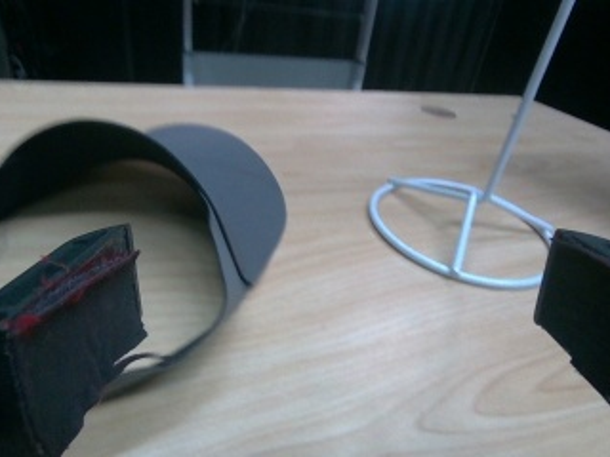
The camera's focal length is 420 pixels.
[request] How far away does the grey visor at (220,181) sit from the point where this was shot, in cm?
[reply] I'd estimate 26.2 cm.
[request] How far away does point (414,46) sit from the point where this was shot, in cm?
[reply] I'd estimate 236.2 cm.
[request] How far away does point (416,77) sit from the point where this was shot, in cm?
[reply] I'd estimate 247.6 cm.
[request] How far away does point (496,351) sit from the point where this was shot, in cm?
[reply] I'd estimate 20.8 cm.
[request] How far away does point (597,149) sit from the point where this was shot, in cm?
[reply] I'd estimate 52.3 cm.
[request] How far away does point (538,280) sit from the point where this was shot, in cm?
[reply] I'd estimate 25.8 cm.
